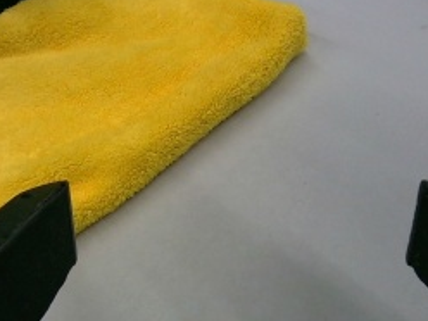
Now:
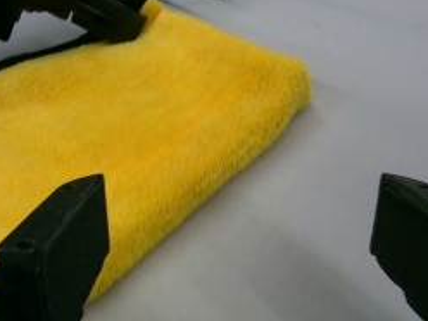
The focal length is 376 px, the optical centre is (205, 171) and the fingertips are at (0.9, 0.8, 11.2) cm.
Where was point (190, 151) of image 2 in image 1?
[197, 85]
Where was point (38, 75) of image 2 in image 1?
[45, 19]
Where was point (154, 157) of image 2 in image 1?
[163, 92]
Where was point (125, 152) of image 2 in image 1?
[135, 88]
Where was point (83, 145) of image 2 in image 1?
[94, 82]
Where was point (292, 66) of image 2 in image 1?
[290, 11]
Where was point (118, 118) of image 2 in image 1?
[127, 57]
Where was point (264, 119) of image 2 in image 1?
[265, 58]
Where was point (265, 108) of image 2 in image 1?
[266, 48]
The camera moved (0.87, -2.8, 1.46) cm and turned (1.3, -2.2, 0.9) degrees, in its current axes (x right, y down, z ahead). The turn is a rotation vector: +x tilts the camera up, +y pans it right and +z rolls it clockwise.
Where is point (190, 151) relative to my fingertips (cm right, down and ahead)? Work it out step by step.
In image 1: (197, 85)
Lens distortion: small
Without the rotation = (197, 85) rotated by (-1.3, 2.2, -0.9) degrees = (210, 94)
Parallax in y = 94 - 151 = -57 px
Pixels from centre = 94 - 171 = -77 px
Depth = (focal length * move down - pixels from centre * move ahead) / parallax = (376 * (-2.8) - (-77) * 1.46) / (-57) = (-1052.8 - (-112.42)) / (-57) = -940.38 / (-57) = 16.5 cm
Right of the camera = (x - centre x) * depth / focal length = (190 - 205) * 16.5 / 376 = -0.7 cm
Down from the camera = (y - centre y) * depth / focal length = (151 - 171) * 16.5 / 376 = -0.9 cm
Offset = (right, down, depth) - fingertips = (-0.7, -0.9, 16.5) - (0.9, 0.8, 11.2) = (-1.6, -1.7, 5.3) cm
Between the fingers? no
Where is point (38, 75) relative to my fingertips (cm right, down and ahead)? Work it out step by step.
In image 1: (45, 19)
Lens distortion: small
Without the rotation = (45, 19) rotated by (-1.3, 2.2, -0.9) degrees = (61, 33)
Parallax in y = 33 - 75 = -42 px
Pixels from centre = 33 - 171 = -138 px
Depth = (focal length * move down - pixels from centre * move ahead) / parallax = (376 * (-2.8) - (-138) * 1.46) / (-42) = (-1052.8 - (-201.48)) / (-42) = -851.32 / (-42) = 20.3 cm
Right of the camera = (x - centre x) * depth / focal length = (38 - 205) * 20.3 / 376 = -9.0 cm
Down from the camera = (y - centre y) * depth / focal length = (75 - 171) * 20.3 / 376 = -5.2 cm
Offset = (right, down, depth) - fingertips = (-9.0, -5.2, 20.3) - (0.9, 0.8, 11.2) = (-9.9, -6.0, 9.1) cm
Between the fingers? no
